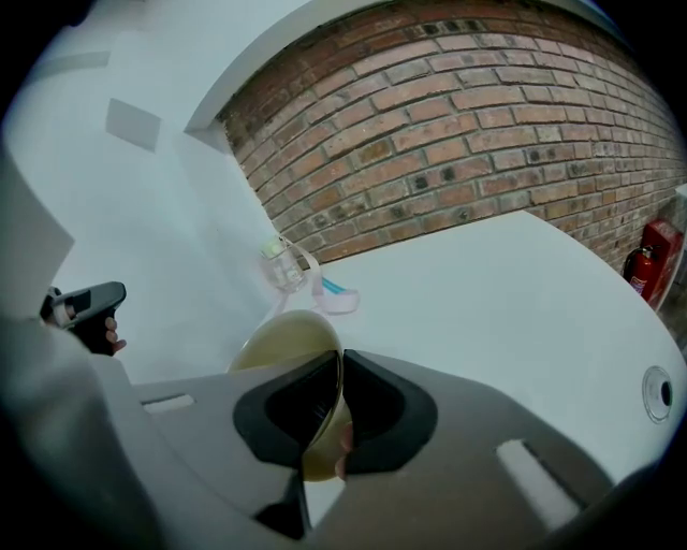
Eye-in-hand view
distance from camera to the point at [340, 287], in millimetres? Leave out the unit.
413
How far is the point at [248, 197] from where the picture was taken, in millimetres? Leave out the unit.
505
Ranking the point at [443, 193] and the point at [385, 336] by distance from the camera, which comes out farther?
point at [443, 193]
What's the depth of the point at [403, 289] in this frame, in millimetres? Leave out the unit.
309
